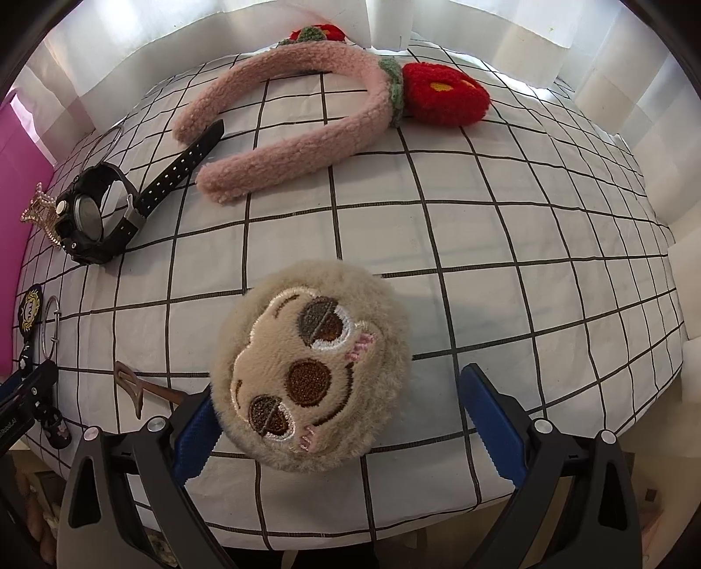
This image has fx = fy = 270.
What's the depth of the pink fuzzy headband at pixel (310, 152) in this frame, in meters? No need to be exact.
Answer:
I'd estimate 0.12 m.
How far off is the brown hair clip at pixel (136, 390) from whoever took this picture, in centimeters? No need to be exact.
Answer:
Its depth is about 11 cm.
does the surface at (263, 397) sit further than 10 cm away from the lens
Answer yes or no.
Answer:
No
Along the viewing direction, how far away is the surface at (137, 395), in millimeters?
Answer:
Estimated at 105 mm.
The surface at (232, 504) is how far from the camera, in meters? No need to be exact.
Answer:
Roughly 0.09 m from the viewpoint.
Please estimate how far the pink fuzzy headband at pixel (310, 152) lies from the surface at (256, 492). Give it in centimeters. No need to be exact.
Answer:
Roughly 17 cm.
